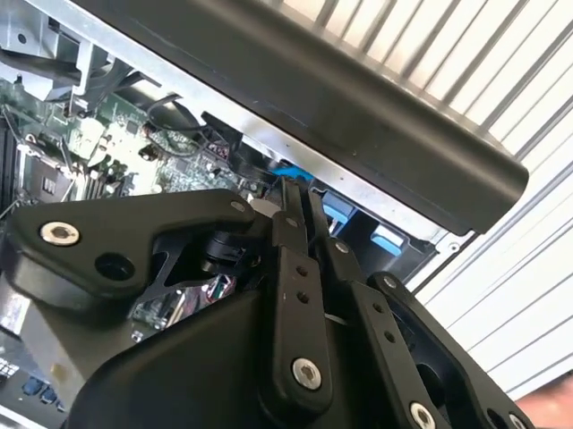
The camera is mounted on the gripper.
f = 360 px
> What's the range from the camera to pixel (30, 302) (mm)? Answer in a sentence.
From the lens, pixel (30, 302) is about 65 mm away.
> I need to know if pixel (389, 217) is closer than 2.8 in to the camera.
nope
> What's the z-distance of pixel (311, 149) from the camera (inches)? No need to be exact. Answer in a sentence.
Seen from the camera, pixel (311, 149) lies at a depth of 6 in.
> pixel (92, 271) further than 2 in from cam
yep
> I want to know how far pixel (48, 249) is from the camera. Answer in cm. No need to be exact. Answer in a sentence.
In camera coordinates, pixel (48, 249) has a depth of 6 cm.
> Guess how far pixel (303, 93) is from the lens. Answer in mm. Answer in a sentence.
Pixel (303, 93) is at a depth of 146 mm.
